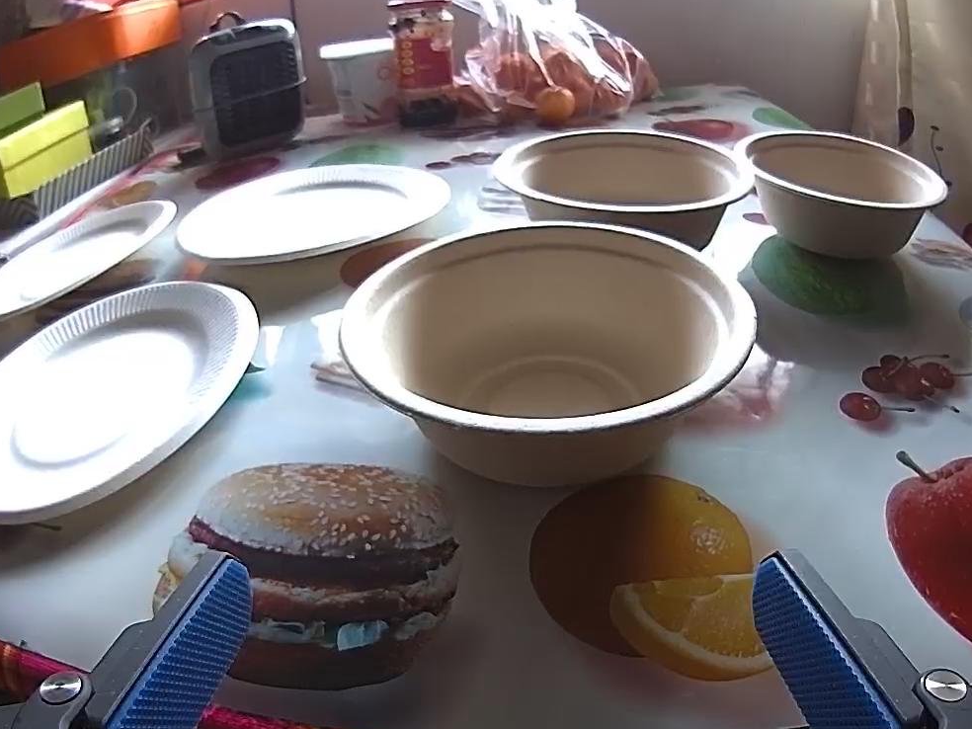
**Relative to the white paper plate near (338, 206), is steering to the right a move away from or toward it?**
Away from

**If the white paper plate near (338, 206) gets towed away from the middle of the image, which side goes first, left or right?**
Left

